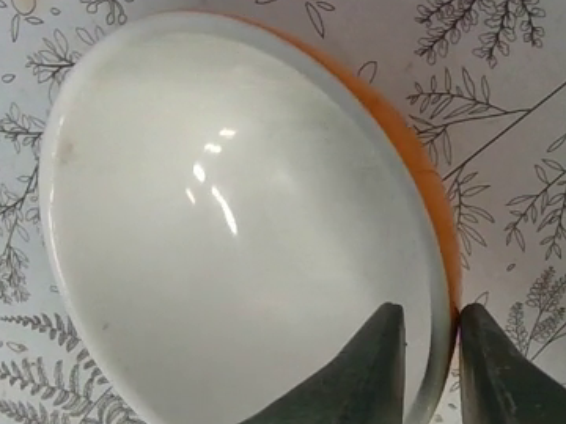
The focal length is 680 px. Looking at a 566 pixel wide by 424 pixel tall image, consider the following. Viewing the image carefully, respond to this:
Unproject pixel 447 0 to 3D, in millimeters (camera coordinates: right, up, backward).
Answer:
(43, 56, -177)

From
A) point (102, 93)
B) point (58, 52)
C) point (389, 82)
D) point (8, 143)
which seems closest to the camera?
point (102, 93)

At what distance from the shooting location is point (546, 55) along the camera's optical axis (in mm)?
169

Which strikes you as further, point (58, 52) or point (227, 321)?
point (58, 52)

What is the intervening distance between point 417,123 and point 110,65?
8.0 cm

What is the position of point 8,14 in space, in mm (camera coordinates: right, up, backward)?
(-85, 63, -243)

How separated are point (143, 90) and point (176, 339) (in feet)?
0.222

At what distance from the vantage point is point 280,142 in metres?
0.181

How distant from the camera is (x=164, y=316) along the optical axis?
0.195m

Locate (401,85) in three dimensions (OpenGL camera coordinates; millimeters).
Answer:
(34, 36, -191)

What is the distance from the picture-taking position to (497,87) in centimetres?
17.8

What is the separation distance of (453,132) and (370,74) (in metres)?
0.029

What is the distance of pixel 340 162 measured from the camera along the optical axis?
0.178 meters

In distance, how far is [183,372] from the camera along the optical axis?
0.636ft

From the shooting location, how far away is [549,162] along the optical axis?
0.178 m

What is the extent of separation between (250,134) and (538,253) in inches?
3.46

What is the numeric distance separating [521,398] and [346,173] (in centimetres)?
10.2

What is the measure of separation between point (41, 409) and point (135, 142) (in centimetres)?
17.5

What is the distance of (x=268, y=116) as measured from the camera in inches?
6.98

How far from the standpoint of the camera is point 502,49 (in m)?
0.174

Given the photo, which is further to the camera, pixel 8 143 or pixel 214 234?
pixel 8 143

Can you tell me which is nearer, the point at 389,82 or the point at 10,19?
the point at 389,82

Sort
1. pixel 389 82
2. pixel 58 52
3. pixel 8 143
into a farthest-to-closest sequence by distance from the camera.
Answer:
pixel 8 143 → pixel 58 52 → pixel 389 82
